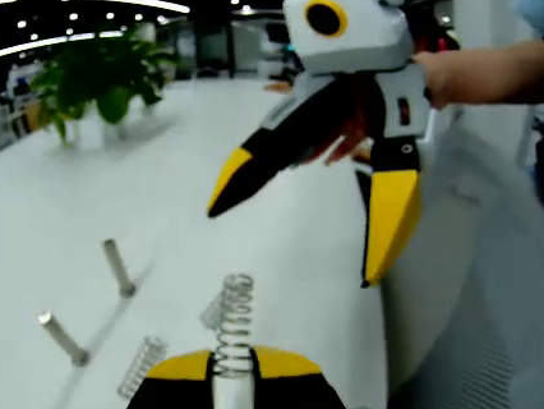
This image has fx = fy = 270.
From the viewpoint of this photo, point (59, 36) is 343.3 cm away.
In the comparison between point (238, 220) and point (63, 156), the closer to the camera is point (238, 220).
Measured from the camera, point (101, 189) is 36.6 cm away.
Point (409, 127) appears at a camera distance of 11.8 cm.
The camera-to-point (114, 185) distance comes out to 37.9 cm.
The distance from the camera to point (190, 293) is 21.9 cm.
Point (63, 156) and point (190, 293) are 55.7 cm apart.
